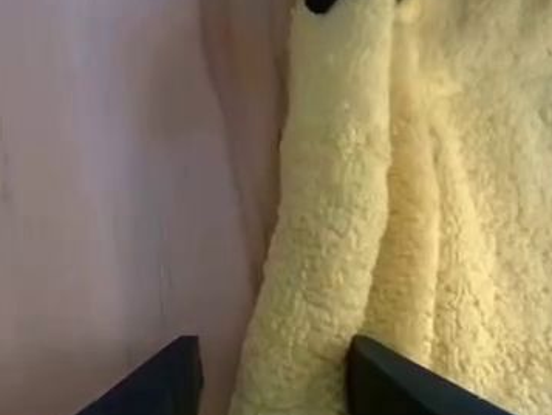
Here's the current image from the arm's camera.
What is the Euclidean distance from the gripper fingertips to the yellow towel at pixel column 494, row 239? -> Right now, the yellow towel at pixel column 494, row 239 is 0.06 m from the gripper tips.
